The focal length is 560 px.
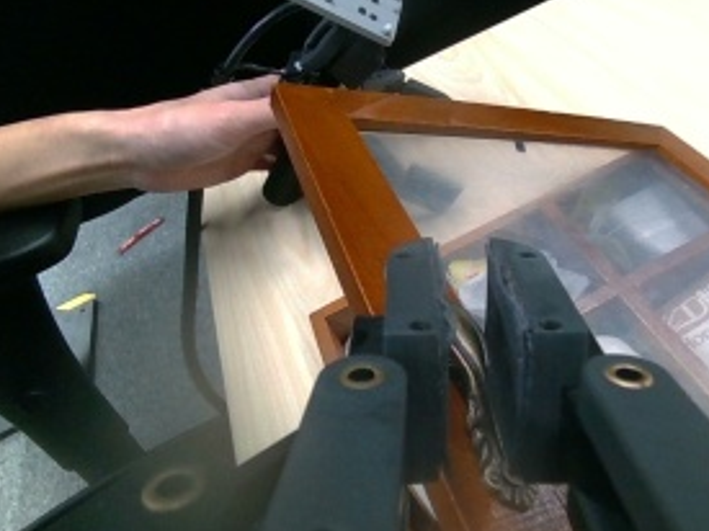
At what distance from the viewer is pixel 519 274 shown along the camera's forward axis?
9.0 cm

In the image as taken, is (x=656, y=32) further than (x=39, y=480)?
No

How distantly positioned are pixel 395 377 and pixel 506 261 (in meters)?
0.036

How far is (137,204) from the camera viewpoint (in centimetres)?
185.7

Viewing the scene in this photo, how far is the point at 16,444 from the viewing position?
1.361m

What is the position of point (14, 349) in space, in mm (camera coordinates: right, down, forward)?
(-233, 58, 413)

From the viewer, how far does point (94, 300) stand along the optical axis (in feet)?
5.288

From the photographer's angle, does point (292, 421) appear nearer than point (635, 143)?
No

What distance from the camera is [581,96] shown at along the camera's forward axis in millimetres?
393

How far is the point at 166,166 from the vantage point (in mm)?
345

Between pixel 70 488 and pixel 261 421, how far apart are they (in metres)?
1.120

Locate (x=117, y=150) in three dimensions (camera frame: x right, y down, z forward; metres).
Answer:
(-0.138, -0.068, 0.342)

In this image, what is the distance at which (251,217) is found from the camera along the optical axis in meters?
0.441

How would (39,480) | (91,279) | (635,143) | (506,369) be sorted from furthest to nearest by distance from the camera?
(91,279) > (39,480) > (635,143) > (506,369)

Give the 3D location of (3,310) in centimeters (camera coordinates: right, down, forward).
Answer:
(-23.1, 3.0, 39.6)

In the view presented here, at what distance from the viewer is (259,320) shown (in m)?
0.370

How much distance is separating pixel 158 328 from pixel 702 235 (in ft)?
4.531

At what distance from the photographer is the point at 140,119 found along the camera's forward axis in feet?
1.108

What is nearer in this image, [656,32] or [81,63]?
[656,32]

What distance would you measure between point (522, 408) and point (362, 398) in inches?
1.03

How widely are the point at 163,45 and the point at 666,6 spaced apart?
22.56 inches

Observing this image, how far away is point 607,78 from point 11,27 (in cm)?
64.0

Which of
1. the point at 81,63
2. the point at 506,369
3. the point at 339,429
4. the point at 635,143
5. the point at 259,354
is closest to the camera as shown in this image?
the point at 339,429
